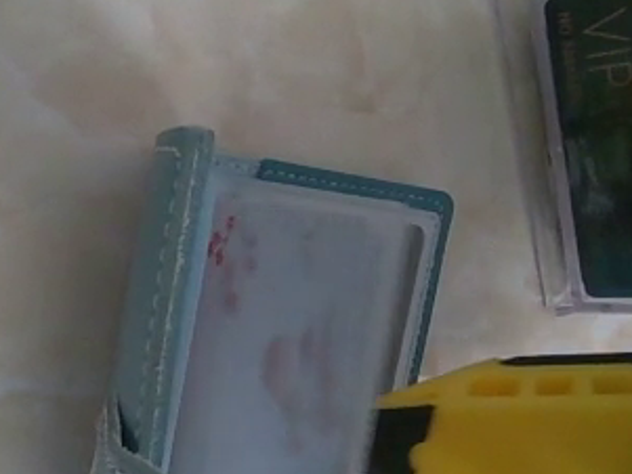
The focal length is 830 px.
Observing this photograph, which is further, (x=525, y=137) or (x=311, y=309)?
(x=525, y=137)

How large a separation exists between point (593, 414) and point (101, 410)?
0.324 feet

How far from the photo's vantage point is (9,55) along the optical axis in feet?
0.496

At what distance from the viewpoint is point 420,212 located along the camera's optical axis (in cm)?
22.6

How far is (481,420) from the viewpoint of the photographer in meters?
0.173

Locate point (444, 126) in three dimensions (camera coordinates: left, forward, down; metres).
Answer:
(-0.032, 0.228, -0.028)

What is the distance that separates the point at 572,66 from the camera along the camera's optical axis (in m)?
0.234

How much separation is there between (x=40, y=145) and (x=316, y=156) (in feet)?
0.227

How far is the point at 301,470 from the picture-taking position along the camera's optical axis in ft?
0.686

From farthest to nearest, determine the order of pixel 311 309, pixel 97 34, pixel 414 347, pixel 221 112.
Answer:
1. pixel 414 347
2. pixel 311 309
3. pixel 221 112
4. pixel 97 34

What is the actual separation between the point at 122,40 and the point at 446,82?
0.093m

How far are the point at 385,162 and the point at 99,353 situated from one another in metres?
0.088

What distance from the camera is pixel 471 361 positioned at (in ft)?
0.817

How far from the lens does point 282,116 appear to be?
0.194 m

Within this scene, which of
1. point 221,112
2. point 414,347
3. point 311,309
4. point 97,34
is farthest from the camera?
point 414,347

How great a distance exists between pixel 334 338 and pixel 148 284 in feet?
0.198

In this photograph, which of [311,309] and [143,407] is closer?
[143,407]

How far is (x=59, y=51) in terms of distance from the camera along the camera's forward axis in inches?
6.21

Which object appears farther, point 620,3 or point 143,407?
point 620,3

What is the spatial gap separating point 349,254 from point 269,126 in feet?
0.130

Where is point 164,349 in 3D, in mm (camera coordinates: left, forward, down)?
(30, 163, 22)

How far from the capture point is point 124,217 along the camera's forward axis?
6.73 inches

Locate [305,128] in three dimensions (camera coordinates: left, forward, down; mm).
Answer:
(3, 199, -25)
